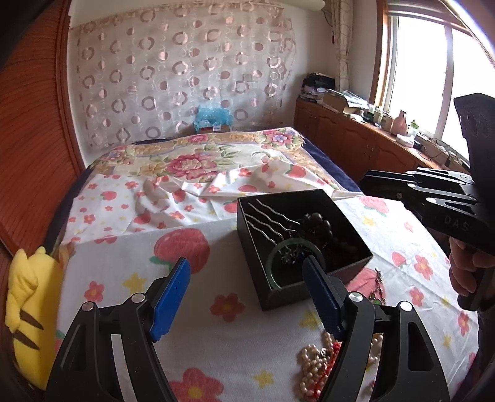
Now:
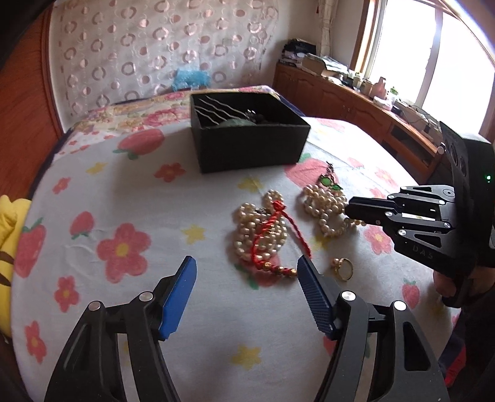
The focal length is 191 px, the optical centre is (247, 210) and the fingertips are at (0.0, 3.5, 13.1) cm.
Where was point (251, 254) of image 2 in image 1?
[313, 390]
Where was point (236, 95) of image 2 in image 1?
[291, 198]
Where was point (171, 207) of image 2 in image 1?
[238, 353]
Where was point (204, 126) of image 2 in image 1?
[260, 250]
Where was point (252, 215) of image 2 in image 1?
[315, 361]
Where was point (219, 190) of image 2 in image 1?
[282, 331]
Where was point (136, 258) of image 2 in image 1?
[212, 400]
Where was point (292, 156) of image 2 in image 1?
[349, 279]
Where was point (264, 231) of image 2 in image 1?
[325, 373]
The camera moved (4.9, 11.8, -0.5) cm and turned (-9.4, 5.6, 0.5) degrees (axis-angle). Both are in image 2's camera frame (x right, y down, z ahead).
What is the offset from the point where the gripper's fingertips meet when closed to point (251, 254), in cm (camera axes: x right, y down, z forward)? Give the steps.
Same point in image 1: (313, 390)
Lens distortion: too large to triangulate
Depth by eye ~ 14.6 cm
Right of the camera = (x - centre x) * depth / focal length = (251 - 247) * 14.6 / 191 = 0.3 cm
Down from the camera = (y - centre y) * depth / focal length = (254 - 210) * 14.6 / 191 = 3.4 cm
From the fingertips = (right, down, depth) - fingertips = (0.3, 3.4, 14.6) - (0.0, 3.5, 13.1) = (0.3, -0.1, 1.5) cm
Would closing now pinch that exact spot? maybe
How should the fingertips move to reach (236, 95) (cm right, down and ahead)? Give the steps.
Same point in image 1: (291, 198)
Lens distortion: too large to triangulate
Depth by eye ~ 25.4 cm
Right of the camera ~ -1.6 cm
Down from the camera ~ -17.6 cm
From the fingertips = (right, down, depth) - fingertips = (-1.6, -17.6, 25.4) - (0.0, 3.5, 13.1) = (-1.6, -21.1, 12.3) cm
Would closing now pinch that exact spot? no
